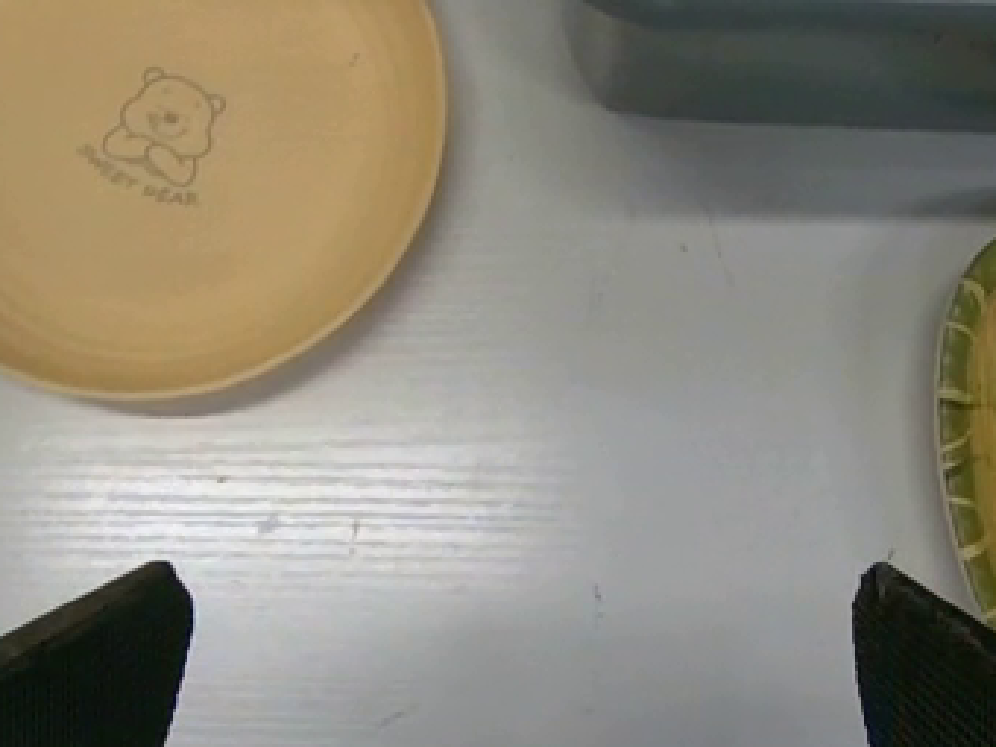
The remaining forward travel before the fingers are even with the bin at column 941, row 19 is 16.6 cm.
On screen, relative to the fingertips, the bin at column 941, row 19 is higher.
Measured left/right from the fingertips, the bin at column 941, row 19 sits 9.4 cm right.
